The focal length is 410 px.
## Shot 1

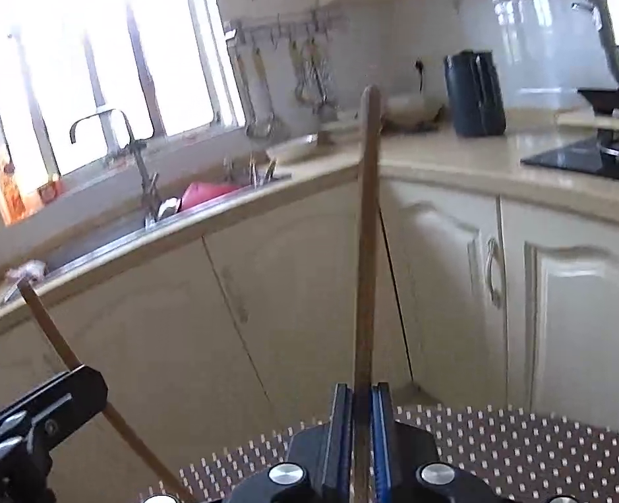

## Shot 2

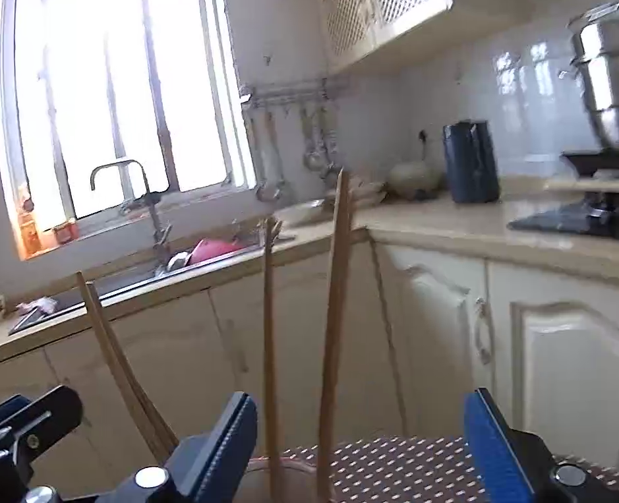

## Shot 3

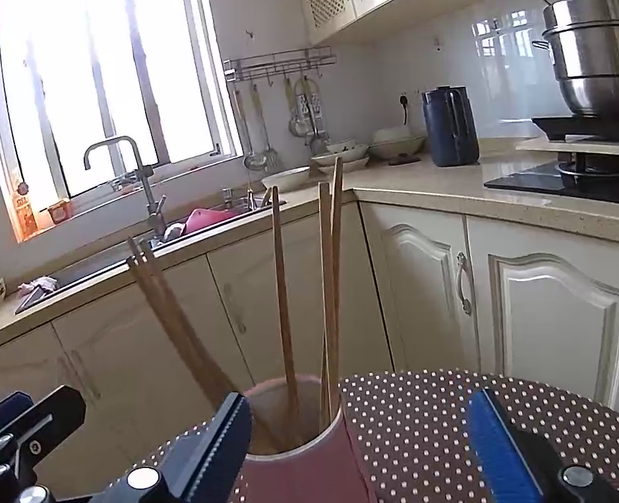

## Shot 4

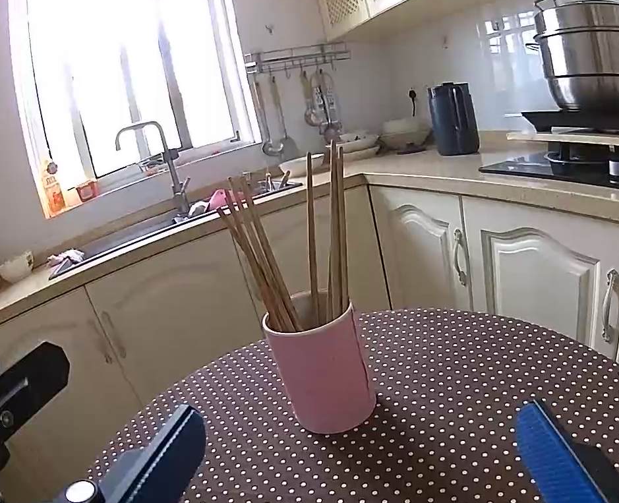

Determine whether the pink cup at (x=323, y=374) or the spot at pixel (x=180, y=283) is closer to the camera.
The pink cup at (x=323, y=374).
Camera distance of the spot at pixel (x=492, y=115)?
About 139.8 centimeters.
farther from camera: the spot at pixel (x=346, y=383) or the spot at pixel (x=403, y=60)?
The spot at pixel (x=403, y=60).
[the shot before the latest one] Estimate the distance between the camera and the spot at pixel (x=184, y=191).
About 147.4 centimeters.
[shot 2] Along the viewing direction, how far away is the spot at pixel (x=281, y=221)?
About 134.0 centimeters.
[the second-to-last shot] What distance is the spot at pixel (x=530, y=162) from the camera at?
About 94.2 centimeters.
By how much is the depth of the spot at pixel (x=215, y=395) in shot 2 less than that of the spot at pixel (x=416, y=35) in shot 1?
47.2 centimeters.
